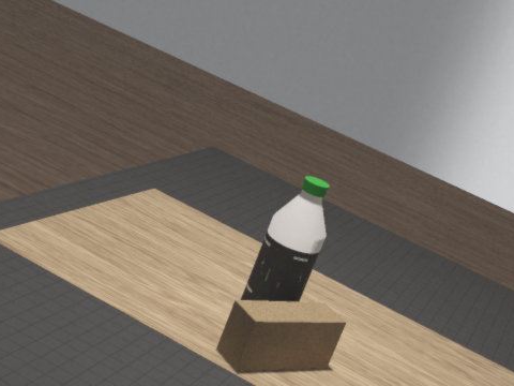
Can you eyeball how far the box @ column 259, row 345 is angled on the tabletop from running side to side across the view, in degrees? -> 33
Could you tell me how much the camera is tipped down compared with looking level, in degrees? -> 17
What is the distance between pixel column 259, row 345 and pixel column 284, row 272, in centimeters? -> 11
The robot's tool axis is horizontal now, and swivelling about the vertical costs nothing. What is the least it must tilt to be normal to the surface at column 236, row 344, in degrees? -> 0
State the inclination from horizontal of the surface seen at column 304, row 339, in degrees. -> 90
